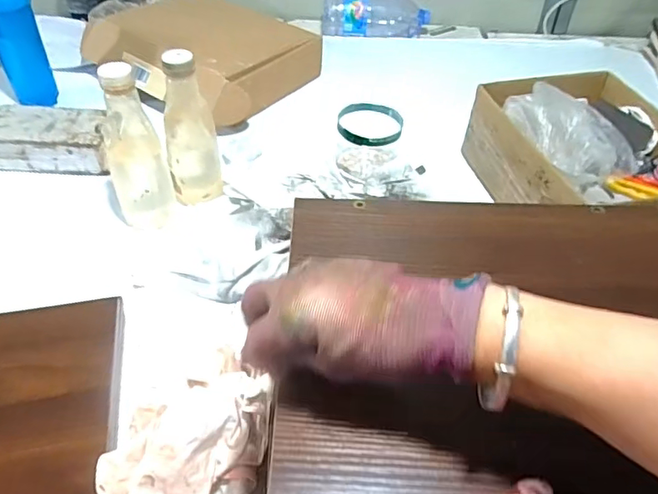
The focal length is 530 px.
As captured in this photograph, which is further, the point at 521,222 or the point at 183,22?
the point at 183,22

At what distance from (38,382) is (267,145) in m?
0.54

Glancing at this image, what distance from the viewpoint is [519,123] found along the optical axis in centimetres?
78.5

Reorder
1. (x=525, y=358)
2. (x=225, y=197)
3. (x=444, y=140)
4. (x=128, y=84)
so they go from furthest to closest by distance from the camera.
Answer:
(x=444, y=140), (x=225, y=197), (x=128, y=84), (x=525, y=358)

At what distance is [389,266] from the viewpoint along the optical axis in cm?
30.6

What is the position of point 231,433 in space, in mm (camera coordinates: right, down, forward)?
(-89, 171, 484)

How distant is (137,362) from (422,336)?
438 millimetres

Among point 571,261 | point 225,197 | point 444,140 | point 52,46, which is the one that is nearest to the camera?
point 571,261

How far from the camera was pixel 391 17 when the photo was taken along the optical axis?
128.7cm

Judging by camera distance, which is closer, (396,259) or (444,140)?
(396,259)

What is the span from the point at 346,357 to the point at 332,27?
1.16 metres

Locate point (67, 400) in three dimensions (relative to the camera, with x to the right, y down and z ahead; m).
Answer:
(-0.266, 0.157, 0.539)

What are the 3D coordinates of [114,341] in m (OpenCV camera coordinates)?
(-0.240, 0.106, 0.592)

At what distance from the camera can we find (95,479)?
0.46 meters

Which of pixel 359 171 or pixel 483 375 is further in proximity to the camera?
pixel 359 171

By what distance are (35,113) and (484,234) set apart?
2.503ft

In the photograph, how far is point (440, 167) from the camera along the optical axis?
3.018 feet

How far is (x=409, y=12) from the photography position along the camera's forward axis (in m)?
1.29

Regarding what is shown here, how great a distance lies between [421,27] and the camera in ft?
4.36

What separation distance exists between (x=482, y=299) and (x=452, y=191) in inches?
23.47

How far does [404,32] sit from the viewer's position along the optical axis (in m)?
1.33

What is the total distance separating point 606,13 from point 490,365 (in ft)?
4.76

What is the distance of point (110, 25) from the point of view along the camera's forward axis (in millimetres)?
1037
